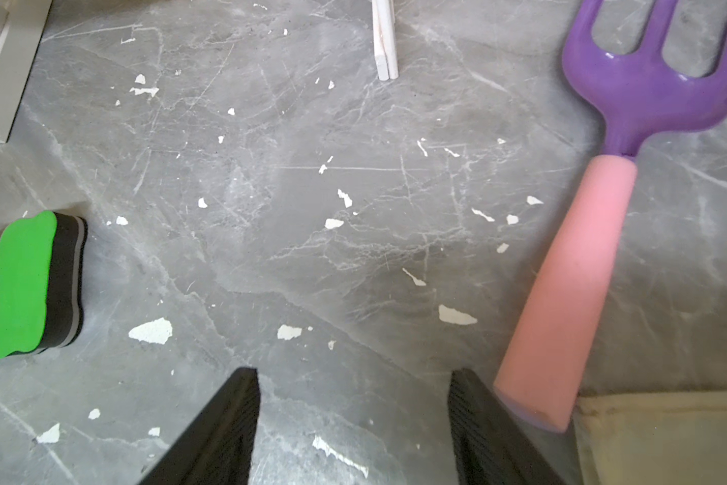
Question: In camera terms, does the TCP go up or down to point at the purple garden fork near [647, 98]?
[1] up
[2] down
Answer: [1] up

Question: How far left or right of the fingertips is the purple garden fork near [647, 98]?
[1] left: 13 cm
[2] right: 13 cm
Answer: [2] right: 13 cm

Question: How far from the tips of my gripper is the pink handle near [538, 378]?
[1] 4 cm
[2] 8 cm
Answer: [2] 8 cm

